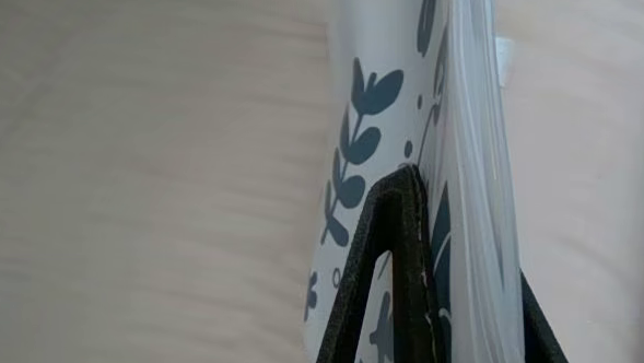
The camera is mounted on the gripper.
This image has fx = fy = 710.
If you measured straight from the surface at (140, 136) to the surface at (225, 141) with a ruler, what would you get in centimetres? Answer: 3.5 cm
Can you tell if the surface at (565, 252) is more than 10 cm away from the camera? Answer: yes
Next: the surface at (61, 316) or the surface at (548, 114), which is closer to the camera? Answer: the surface at (61, 316)
Estimate depth: the surface at (225, 141). [centimetres] Answer: 29.0 cm
How far from the camera would you say the surface at (137, 101) is in centimetres? Answer: 30.4 cm
